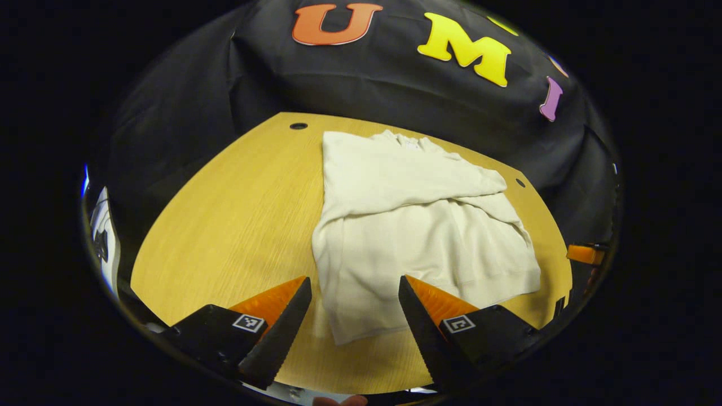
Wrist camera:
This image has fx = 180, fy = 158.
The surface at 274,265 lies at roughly 17 cm from the camera.
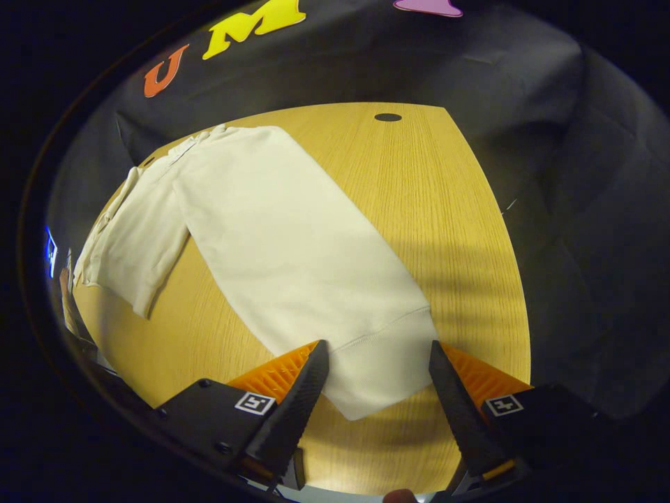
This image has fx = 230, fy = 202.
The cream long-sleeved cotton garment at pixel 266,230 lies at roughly 22 cm from the camera.
